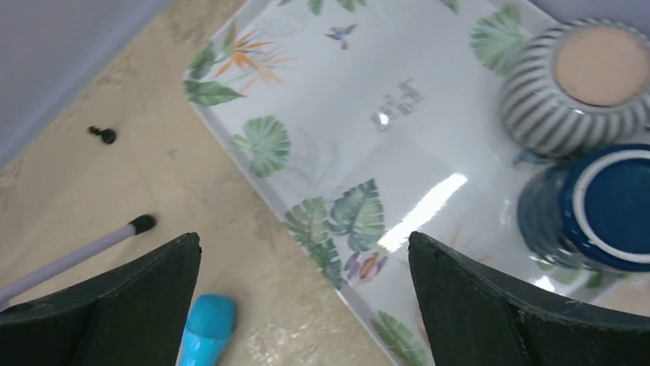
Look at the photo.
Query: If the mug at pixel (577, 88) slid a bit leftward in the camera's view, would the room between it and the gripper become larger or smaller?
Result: Smaller.
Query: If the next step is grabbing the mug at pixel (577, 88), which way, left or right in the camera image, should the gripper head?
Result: Right.
